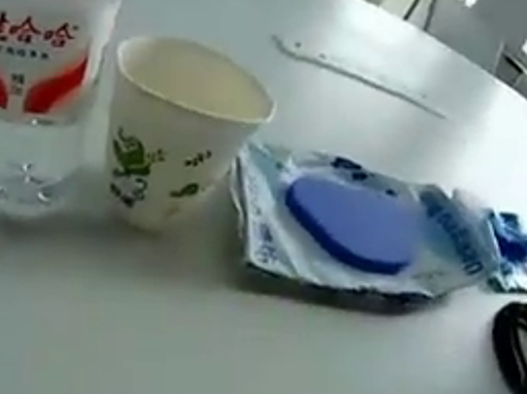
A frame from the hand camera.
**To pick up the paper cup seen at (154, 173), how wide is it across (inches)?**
2.3in

